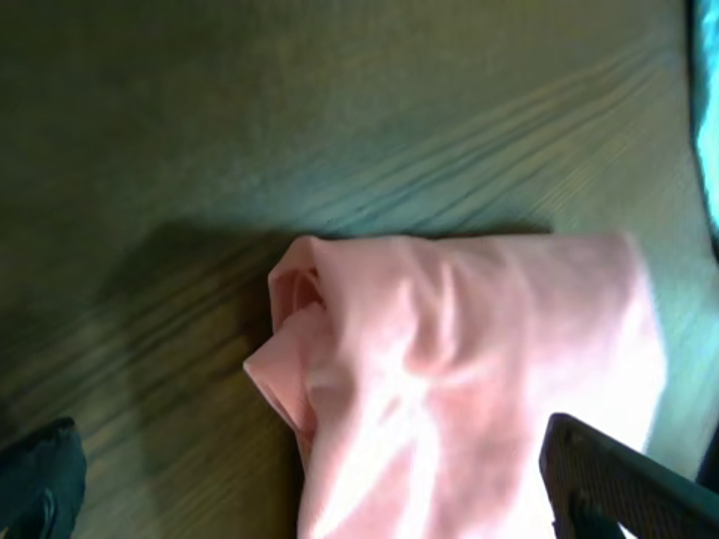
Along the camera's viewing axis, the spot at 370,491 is 118 mm out.
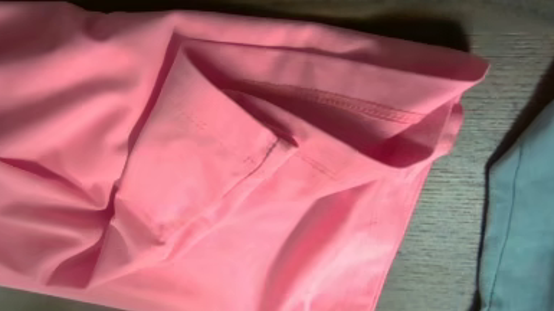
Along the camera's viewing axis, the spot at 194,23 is 186 mm out.
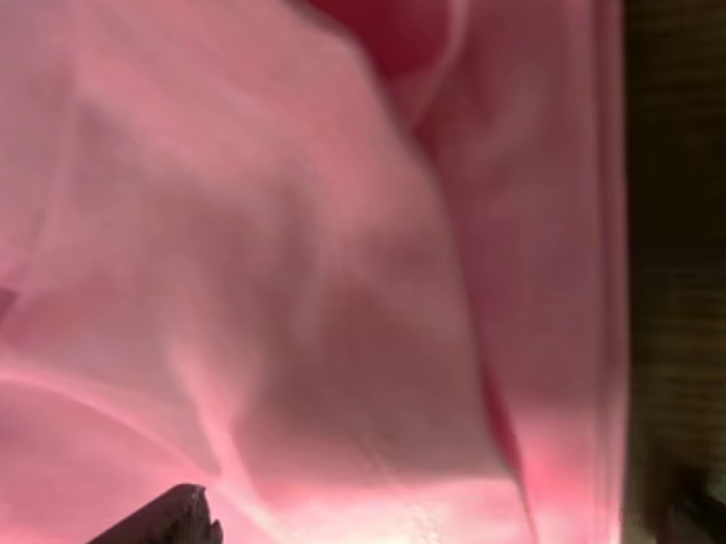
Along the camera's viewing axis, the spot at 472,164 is 79 mm out.
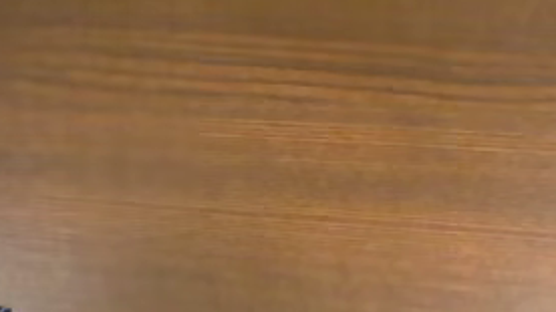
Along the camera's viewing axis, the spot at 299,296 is 380 mm out.
